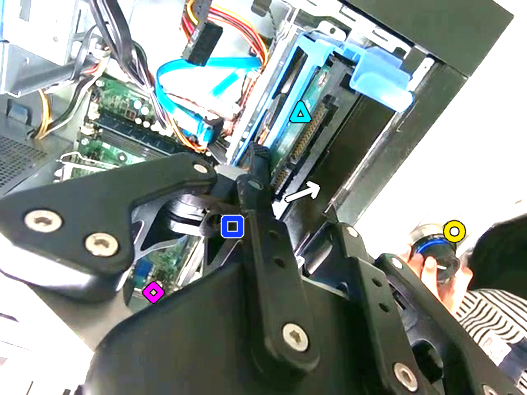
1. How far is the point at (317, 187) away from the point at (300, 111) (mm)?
36
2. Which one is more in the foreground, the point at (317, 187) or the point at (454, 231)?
point at (317, 187)
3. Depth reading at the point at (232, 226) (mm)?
105
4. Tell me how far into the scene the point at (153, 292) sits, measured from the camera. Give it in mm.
450
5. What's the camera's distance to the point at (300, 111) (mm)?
140
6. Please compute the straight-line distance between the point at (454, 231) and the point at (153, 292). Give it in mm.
430
